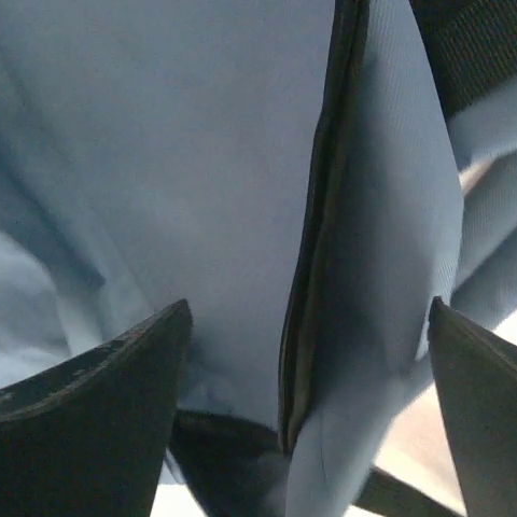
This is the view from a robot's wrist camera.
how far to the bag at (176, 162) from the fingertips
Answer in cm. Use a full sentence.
The bag at (176, 162) sits 10 centimetres from the gripper's fingertips.
